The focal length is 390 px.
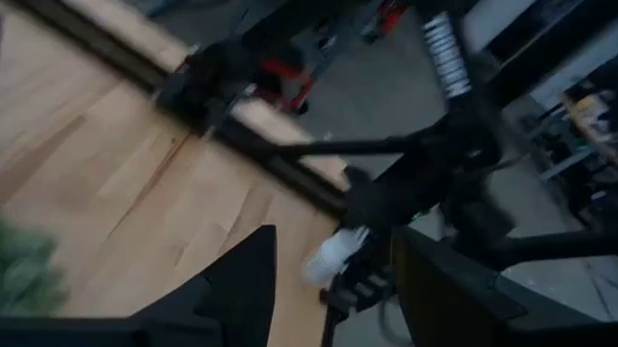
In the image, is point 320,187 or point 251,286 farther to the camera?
point 320,187

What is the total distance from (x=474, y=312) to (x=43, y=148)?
58.0cm

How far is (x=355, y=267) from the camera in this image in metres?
0.712

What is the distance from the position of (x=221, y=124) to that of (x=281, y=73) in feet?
6.015

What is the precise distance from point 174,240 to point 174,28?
2.107m

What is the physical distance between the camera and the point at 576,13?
0.497 meters

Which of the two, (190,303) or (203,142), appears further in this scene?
(203,142)

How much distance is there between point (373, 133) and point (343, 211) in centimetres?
242.7

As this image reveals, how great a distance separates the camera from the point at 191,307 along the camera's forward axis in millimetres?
61

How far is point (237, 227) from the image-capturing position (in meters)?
0.619

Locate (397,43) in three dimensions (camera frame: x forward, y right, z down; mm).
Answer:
(5095, 1146, -1688)

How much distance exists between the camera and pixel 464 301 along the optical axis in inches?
2.67

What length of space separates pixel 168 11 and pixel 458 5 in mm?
2356

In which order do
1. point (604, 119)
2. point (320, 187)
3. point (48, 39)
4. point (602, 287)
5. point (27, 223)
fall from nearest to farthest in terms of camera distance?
point (27, 223)
point (48, 39)
point (320, 187)
point (602, 287)
point (604, 119)

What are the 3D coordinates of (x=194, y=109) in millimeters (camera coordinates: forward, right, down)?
(678, -201, -111)

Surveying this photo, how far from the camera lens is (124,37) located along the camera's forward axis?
27.82 inches

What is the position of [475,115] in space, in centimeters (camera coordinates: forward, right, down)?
(44.7, 19.0, -6.6)

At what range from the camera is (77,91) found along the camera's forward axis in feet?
1.936

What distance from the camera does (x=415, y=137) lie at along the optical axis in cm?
64.7

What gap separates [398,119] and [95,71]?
10.534ft

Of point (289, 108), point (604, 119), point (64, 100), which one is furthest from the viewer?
point (604, 119)

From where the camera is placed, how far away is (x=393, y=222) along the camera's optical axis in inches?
20.92
